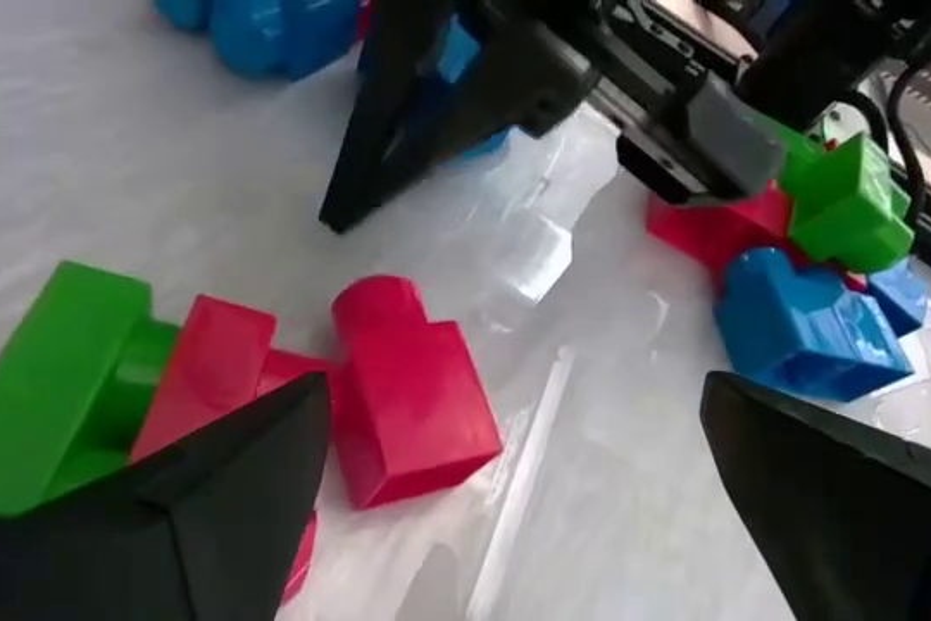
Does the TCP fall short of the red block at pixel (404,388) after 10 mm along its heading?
yes
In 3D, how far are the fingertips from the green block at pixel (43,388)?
3.6 in
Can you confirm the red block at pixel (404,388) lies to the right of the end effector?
no
